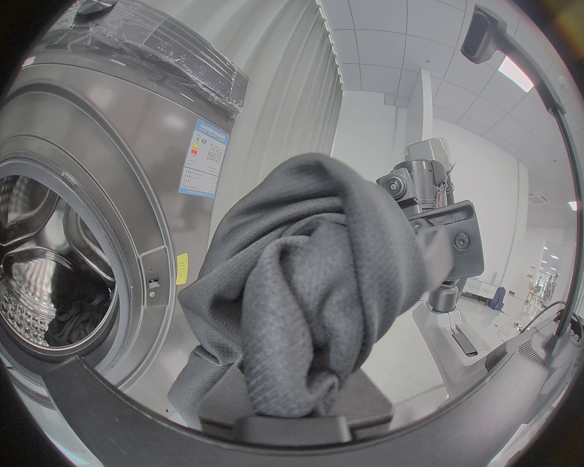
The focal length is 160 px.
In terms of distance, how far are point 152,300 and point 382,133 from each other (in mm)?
2936

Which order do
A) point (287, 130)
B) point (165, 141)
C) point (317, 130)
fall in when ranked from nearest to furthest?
point (165, 141)
point (287, 130)
point (317, 130)

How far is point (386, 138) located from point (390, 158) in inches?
13.41

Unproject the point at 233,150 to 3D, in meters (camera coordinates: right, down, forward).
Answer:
(-0.296, -0.421, 0.727)

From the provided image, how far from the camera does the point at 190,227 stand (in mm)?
219

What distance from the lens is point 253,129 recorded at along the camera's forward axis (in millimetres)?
778

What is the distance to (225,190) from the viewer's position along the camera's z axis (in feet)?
2.529

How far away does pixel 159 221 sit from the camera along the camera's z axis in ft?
0.573

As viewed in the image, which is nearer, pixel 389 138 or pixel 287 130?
pixel 287 130

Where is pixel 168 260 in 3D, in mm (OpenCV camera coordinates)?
(-186, 42, 200)

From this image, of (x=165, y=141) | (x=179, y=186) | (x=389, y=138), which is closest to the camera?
(x=165, y=141)

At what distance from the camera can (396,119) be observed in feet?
6.139

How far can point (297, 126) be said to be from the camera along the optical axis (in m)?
1.163

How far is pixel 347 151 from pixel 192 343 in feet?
8.752

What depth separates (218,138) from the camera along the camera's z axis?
0.212 metres

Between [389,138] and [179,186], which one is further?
[389,138]

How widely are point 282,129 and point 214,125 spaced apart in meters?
0.996

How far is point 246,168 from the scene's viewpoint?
33.33 inches

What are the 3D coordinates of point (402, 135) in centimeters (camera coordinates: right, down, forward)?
(171.7, -151.6, 189.0)

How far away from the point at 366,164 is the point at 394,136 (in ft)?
2.275

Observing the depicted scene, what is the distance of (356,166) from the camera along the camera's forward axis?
2.179m

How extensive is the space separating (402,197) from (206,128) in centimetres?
25.9

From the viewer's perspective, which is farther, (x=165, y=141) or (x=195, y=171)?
(x=195, y=171)
